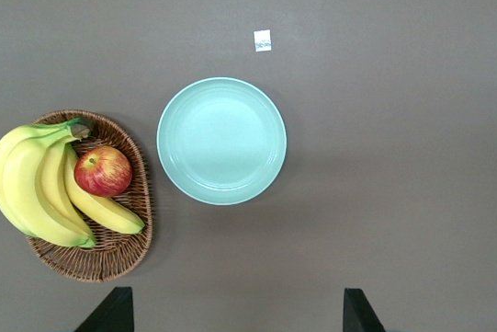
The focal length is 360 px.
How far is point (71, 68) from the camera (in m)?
0.547
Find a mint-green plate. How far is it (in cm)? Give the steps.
Pixel: (222, 141)
Opposite edges: (156, 141), (287, 141)
Apparent size = 287 - 156 = 131 px
True size: about 20.0 cm
Distance = focal length * true size / apparent size = 360 * 20.0 / 131 = 55.0 cm
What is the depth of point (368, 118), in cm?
56.5
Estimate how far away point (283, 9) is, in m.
0.532
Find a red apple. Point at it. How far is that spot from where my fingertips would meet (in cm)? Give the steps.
Where the fingertips would meet: at (239, 296), depth: about 16.4 cm
Red apple: at (103, 170), depth: about 50.2 cm
Forward = object depth - fingertip depth = 50.2 - 16.4 = 33.8 cm
Right of the fingertips: about -21.4 cm
Down from the fingertips: about -4.9 cm
Total distance = sqrt(forward^2 + right^2 + down^2) = sqrt(33.8^2 + (-21.4)^2 + (-4.9)^2) = 40.3 cm
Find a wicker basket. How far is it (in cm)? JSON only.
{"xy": [103, 263], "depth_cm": 59.2}
